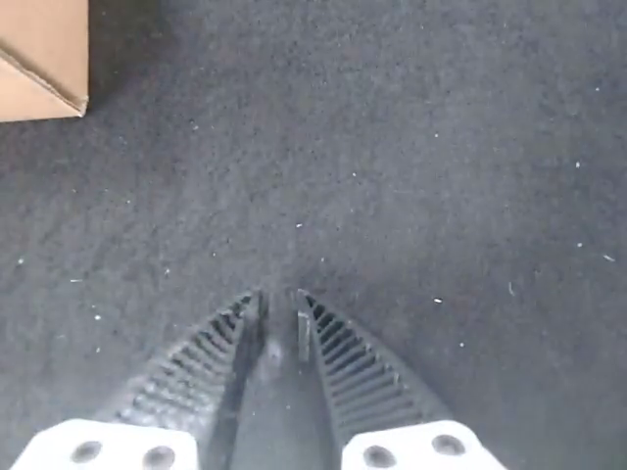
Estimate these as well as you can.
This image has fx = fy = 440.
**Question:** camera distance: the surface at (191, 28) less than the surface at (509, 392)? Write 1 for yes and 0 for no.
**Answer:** 0

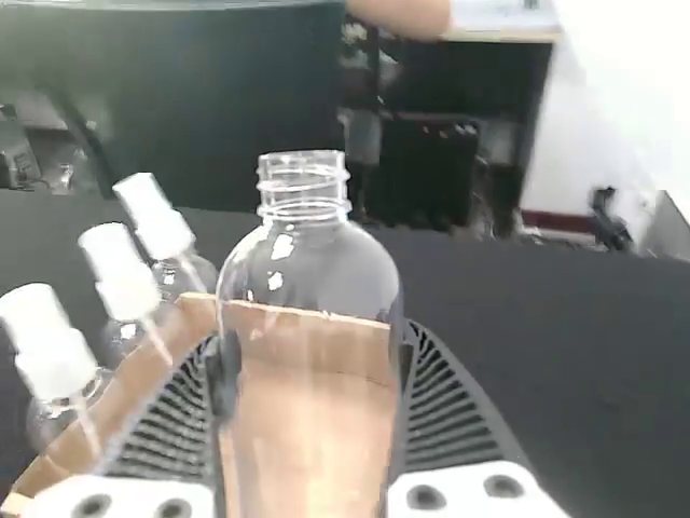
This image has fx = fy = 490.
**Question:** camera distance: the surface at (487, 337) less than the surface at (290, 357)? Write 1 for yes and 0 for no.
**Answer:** 0

